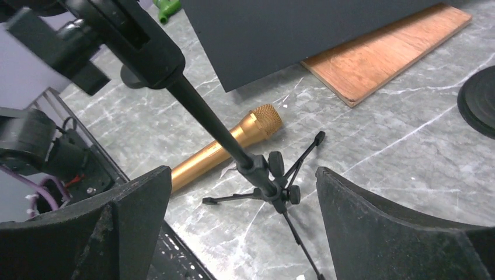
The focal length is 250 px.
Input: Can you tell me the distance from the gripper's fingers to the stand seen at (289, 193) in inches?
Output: 5.7
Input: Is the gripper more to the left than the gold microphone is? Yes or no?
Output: yes
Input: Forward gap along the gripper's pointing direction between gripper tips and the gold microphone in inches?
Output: 6.4
